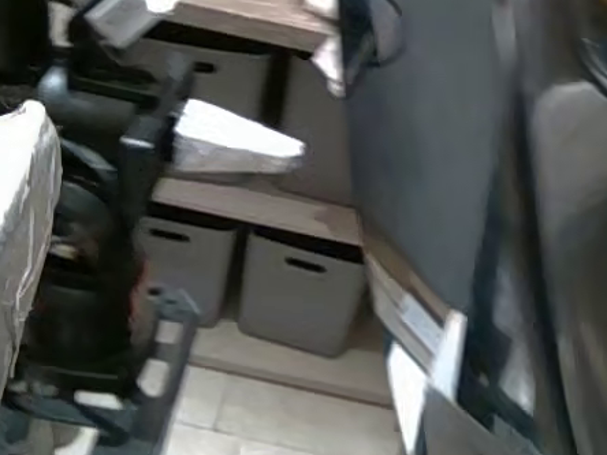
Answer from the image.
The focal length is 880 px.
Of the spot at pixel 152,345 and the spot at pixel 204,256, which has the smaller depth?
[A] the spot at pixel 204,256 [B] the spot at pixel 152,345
[B] the spot at pixel 152,345
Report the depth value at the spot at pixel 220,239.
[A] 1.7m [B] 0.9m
[A] 1.7m
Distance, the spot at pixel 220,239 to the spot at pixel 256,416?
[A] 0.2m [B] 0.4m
[B] 0.4m
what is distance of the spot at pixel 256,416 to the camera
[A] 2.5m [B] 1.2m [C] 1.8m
[C] 1.8m
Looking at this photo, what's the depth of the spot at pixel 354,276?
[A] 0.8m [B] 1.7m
[B] 1.7m
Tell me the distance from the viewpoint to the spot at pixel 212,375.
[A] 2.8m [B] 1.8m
[B] 1.8m
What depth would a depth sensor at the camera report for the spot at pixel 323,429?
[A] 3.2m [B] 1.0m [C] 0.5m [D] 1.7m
[D] 1.7m
